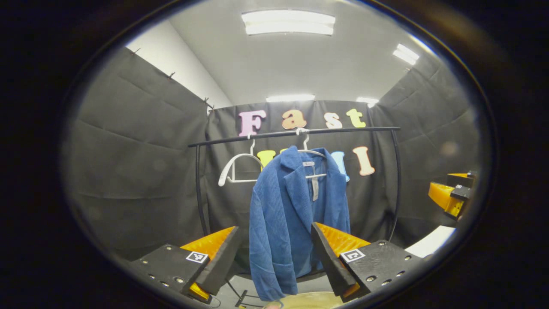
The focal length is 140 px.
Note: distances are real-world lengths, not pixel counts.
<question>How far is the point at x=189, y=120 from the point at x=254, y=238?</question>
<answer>Approx. 126.8 cm.</answer>
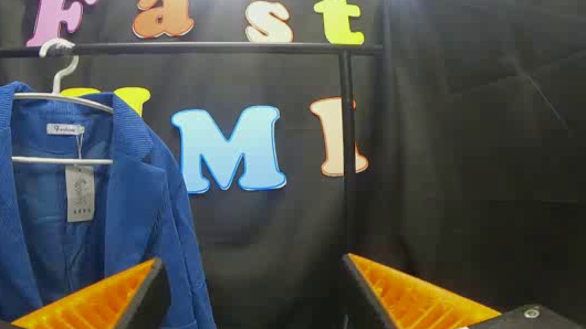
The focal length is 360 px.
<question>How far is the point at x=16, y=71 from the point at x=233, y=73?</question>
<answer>Approx. 79.1 cm.</answer>
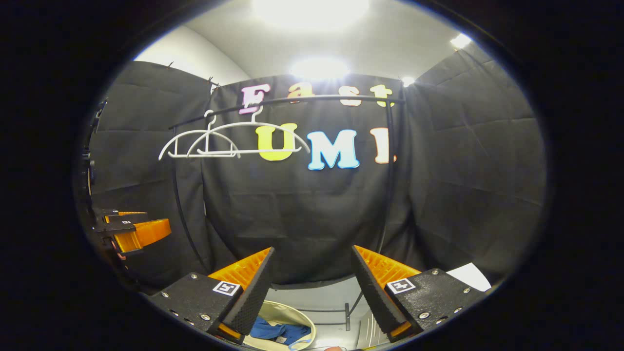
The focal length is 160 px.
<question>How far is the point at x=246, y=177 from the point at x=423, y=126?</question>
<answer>Approx. 130.3 cm.</answer>
